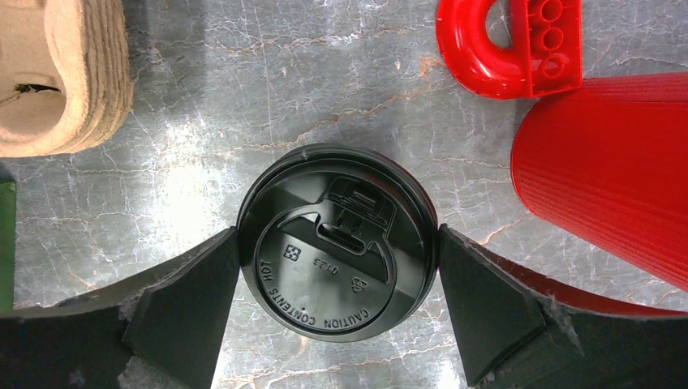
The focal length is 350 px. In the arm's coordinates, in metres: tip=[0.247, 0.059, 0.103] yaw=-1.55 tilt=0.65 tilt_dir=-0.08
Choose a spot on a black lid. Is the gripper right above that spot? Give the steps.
Black lid: at (337, 222)
Spot straight below the gripper: (338, 235)
Error right in the image: about -0.001 m
Error up in the image: about 0.009 m
Image right, in the arm's axes = (cos(yaw), sin(yaw)) = (cos(-1.55), sin(-1.55)) = (0.021, -1.000)
Image up, in the arm's axes = (-sin(yaw), cos(yaw)) = (1.000, 0.021)
Move = error right * image right + error up * image up = -0.001 * (0.021, -1.000) + 0.009 * (1.000, 0.021) = (0.009, 0.001) m
Target = tip + move = (0.247, 0.059) + (0.009, 0.001) = (0.256, 0.060) m
Distance to move = sqrt(0.009^2 + 0.001^2) = 0.009 m
Lined up (within 0.02 m)? 0.009 < 0.02, so yes
